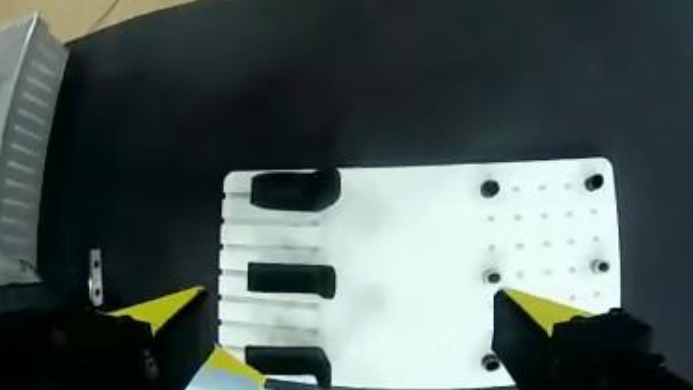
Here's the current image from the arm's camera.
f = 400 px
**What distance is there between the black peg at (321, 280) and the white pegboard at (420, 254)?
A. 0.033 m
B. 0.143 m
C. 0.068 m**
C.

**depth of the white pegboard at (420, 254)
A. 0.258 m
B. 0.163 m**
A.

